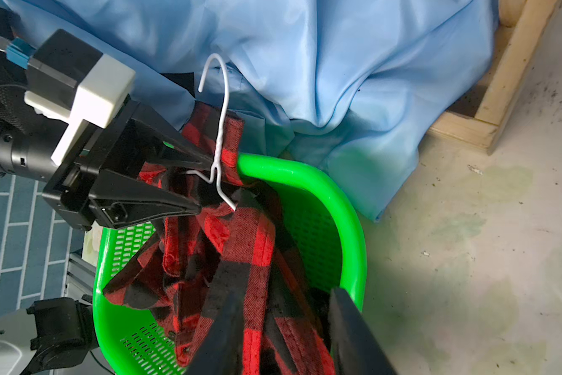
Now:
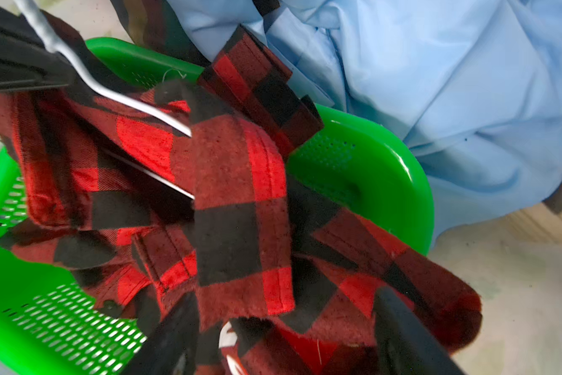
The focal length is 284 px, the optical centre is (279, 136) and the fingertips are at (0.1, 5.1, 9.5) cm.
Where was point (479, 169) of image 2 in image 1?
[381, 110]
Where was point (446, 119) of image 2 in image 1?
[334, 80]
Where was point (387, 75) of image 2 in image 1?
[276, 71]
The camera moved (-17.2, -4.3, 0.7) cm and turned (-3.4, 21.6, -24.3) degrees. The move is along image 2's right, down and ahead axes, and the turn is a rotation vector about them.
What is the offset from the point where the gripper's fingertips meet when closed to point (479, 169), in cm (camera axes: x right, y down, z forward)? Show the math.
In image 1: (381, 110)
Lens distortion: small
Without the rotation = (381, 110) rotated by (3.4, -21.6, 24.3) degrees = (278, 115)
Shift in x = 278 - 479 = -201 px
Pixels from centre = 278 - 279 = -1 px
Depth = (focal length × move right - pixels from centre × move ahead) / shift = (284 × (-17.2) - (-1) × 0.7) / (-201) = (-4884.8 - (-0.7)) / (-201) = -4884.1 / (-201) = 24.3 cm
Right of the camera ≈ 17.1 cm
Down from the camera ≈ 2.6 cm
Offset = (right, down, depth) - fingertips = (17.1, 2.6, 24.3) - (0.1, 5.1, 9.5) = (17.0, -2.5, 14.8) cm
If I closed now, would that point be between the fingertips? no
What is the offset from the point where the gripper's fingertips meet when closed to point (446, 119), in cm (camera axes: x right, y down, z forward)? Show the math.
In image 1: (334, 80)
Lens distortion: small
Without the rotation = (334, 80) rotated by (3.4, -21.6, 24.3) degrees = (251, 69)
Shift in x = 251 - 446 = -195 px
Pixels from centre = 251 - 279 = -28 px
Depth = (focal length × move right - pixels from centre × move ahead) / shift = (284 × (-17.2) - (-28) × 0.7) / (-195) = (-4884.8 - (-19.6)) / (-195) = -4865.2 / (-195) = 24.9 cm
Right of the camera = (x - centre x) × depth / focal length = (446 - 279) × 24.9 / 284 = 14.6 cm
Down from the camera = (y - centre y) × depth / focal length = (119 - 136) × 24.9 / 284 = -1.5 cm
Offset = (right, down, depth) - fingertips = (14.6, -1.5, 24.9) - (0.1, 5.1, 9.5) = (14.5, -6.6, 15.4) cm
If I closed now, would that point be between the fingertips? no
